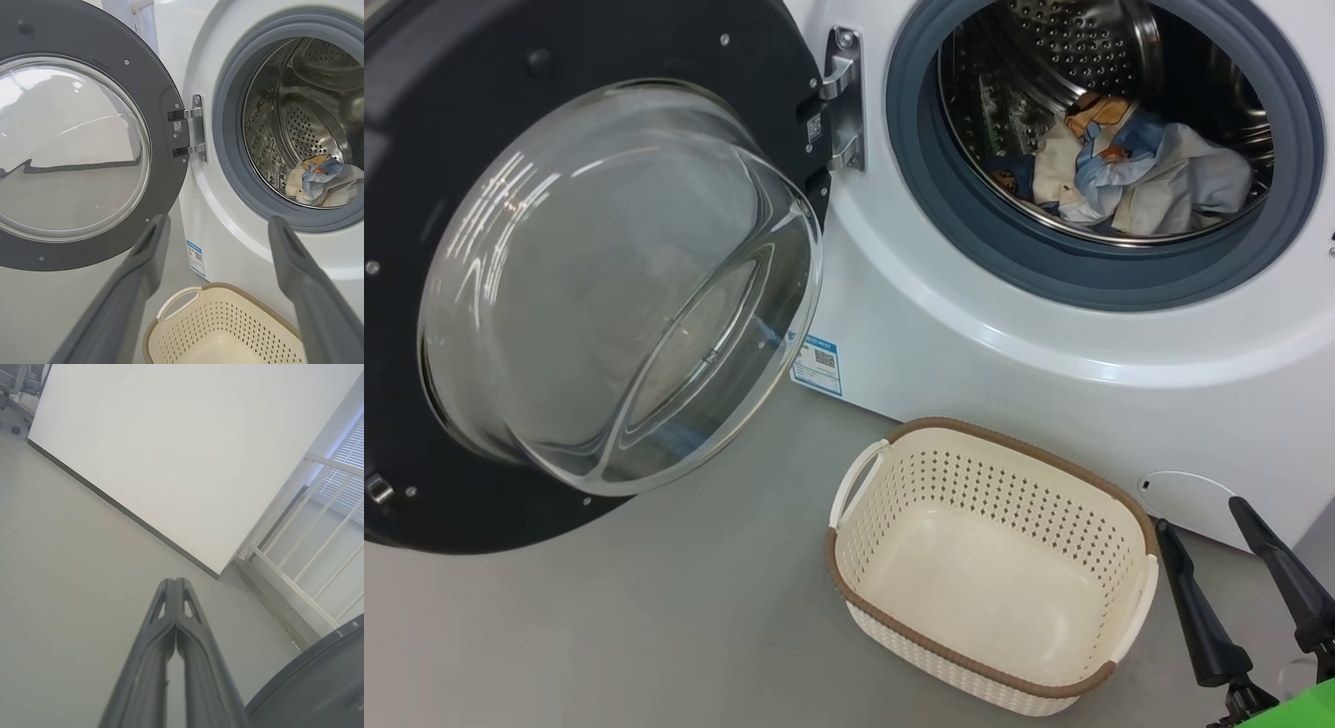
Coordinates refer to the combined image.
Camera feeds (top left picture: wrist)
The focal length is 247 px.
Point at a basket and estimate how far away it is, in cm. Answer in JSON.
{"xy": [201, 322], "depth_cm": 53.4}
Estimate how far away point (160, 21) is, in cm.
46.0
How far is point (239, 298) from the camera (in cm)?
51.2
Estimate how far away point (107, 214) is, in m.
0.454
